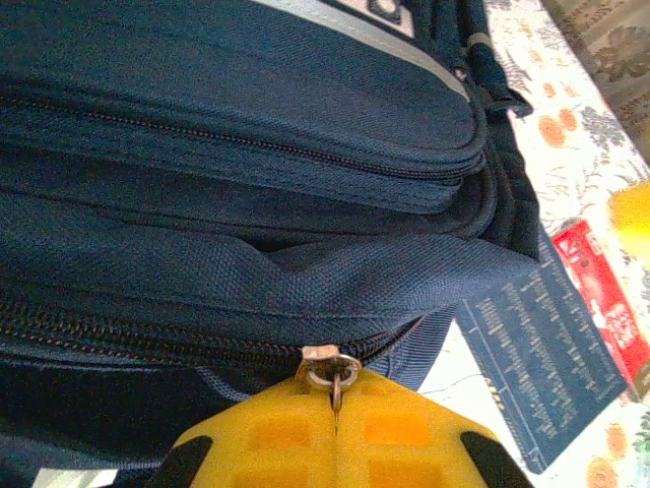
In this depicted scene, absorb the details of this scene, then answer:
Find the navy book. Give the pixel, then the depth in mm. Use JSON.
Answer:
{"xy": [538, 356], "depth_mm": 313}

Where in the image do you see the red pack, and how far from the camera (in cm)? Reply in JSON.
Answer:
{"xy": [604, 295], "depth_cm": 37.1}

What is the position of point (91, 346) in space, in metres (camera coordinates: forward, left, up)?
(0.083, 0.050, -0.021)

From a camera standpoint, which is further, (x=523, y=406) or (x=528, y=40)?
(x=528, y=40)

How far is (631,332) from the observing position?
373mm

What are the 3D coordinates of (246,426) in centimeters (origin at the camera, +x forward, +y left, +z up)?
(6.8, 1.4, -3.1)

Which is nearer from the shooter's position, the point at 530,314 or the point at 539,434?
the point at 539,434

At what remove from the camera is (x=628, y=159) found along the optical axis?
471 millimetres

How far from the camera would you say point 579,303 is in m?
0.345

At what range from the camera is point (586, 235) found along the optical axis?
0.390m

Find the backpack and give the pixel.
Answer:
[254,122]

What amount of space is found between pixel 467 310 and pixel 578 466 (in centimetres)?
16.0

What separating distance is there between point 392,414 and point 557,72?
1.699 feet

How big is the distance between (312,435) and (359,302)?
0.036 metres

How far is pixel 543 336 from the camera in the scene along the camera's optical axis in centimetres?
32.1

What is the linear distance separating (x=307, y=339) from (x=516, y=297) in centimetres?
27.7

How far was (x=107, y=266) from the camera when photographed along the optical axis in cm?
8.4

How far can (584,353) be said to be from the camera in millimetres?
333

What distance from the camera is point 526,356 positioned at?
1.014 ft
